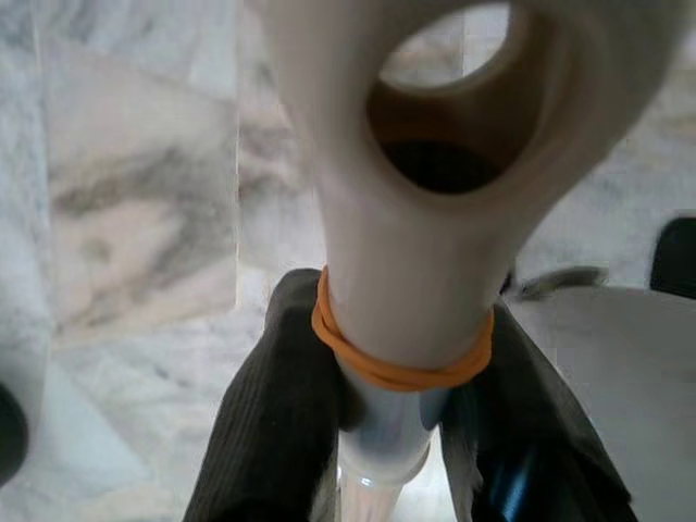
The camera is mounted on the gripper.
What's the depth to the cream handle at column 434, row 219? Report lengths in millimetres. Answer in JSON.
=> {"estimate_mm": 57}
the surface at column 69, row 318 further from lens than the surface at column 417, row 53
Answer in JSON.
=> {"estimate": true}
Would you say the surface at column 301, row 231 is behind the surface at column 533, row 137, depth-wise, from the camera's view? Answer in JSON.
=> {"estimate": true}
In this image, is the surface at column 10, row 159 over 1800 millimetres away from the camera? Answer in JSON.
=> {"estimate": false}
